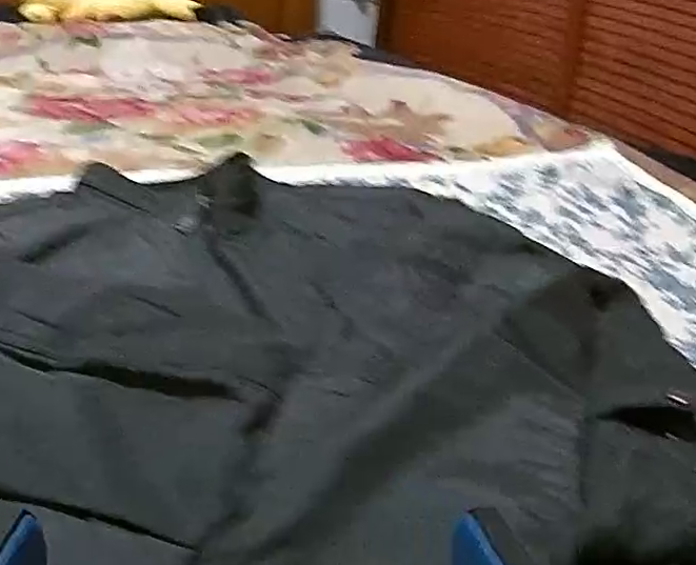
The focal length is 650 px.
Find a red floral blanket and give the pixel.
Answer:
[158,91]

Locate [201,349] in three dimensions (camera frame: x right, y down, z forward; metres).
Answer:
(-0.073, 0.033, 0.319)

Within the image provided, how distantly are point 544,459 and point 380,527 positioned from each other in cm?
8.2

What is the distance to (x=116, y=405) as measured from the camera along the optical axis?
0.284 metres

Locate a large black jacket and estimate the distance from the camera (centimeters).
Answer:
[263, 385], 30.5 centimeters

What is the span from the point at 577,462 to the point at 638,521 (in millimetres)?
43

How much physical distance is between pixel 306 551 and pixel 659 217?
64.9 centimetres

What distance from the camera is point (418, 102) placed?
3.330ft

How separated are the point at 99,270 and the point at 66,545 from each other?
0.770 feet

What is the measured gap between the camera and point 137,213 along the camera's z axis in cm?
49.8

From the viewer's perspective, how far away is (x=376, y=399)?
288 millimetres

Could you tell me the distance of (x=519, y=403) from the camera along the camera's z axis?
0.985 feet

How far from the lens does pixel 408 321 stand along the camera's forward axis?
41.7cm

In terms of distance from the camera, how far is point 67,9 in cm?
134.8

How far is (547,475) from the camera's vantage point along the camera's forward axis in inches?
10.40

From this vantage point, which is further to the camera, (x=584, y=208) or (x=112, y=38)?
(x=112, y=38)

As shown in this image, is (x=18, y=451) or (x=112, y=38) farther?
(x=112, y=38)

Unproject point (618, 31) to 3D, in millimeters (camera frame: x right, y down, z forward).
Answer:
(494, -455, 1043)

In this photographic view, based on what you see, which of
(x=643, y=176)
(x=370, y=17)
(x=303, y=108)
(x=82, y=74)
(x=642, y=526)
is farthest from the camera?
(x=370, y=17)
